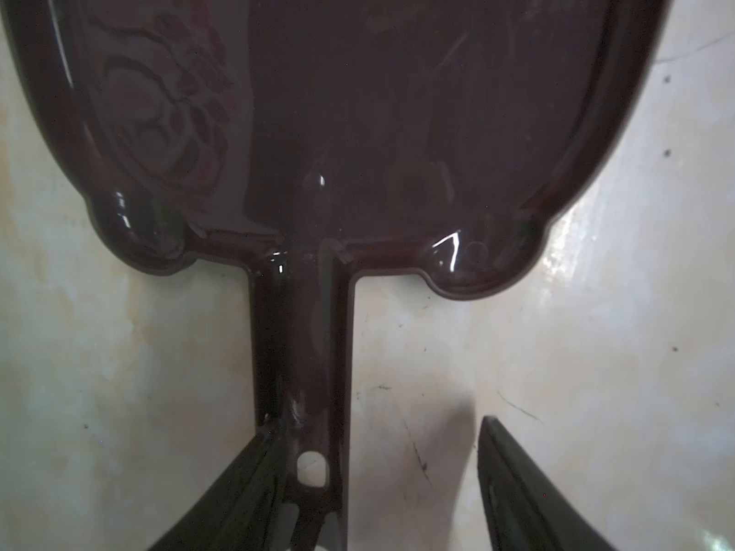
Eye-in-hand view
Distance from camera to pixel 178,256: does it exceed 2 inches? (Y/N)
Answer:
Y
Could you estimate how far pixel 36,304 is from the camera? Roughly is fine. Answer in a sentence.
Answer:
The z-distance from the camera to pixel 36,304 is 5 inches.
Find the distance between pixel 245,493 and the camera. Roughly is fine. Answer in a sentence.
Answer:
Seen from the camera, pixel 245,493 lies at a depth of 3 inches.
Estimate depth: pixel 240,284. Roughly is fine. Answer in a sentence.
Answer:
In this image, the depth of pixel 240,284 is roughly 4 inches.
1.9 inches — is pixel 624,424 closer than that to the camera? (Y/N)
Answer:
N
